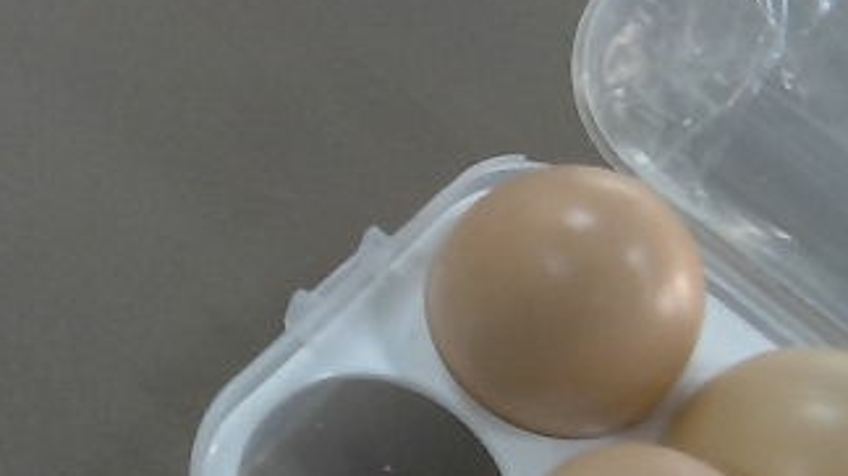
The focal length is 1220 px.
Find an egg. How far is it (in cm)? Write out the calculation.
Location: (566, 283)
Edges: (493, 411), (642, 187)
Apparent size = √((642 − 493)² + (411 − 187)²) = 269 px
Physical size ≈ 4.1 cm
Distance = focal length × physical size ÷ apparent size = 1220 × 4.1 ÷ 269 = 18.6 cm
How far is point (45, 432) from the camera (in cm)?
20.4
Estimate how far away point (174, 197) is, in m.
0.240
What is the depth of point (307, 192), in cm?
24.8
